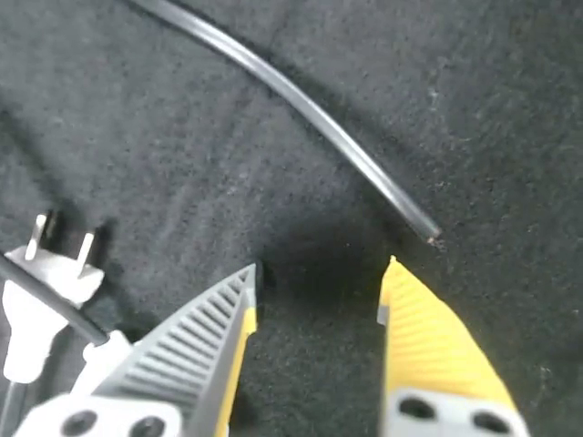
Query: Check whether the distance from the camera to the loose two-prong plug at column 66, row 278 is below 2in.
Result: no
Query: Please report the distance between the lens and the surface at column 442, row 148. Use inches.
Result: I'd say 4.3in.
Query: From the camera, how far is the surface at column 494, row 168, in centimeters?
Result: The depth is 11.1cm.
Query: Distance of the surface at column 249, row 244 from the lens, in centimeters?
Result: About 11.8cm from the camera.
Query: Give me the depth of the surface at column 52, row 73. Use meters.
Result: The surface at column 52, row 73 sits about 0.101m away.
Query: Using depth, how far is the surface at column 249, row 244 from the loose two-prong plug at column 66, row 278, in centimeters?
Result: They're about 4.9cm apart.
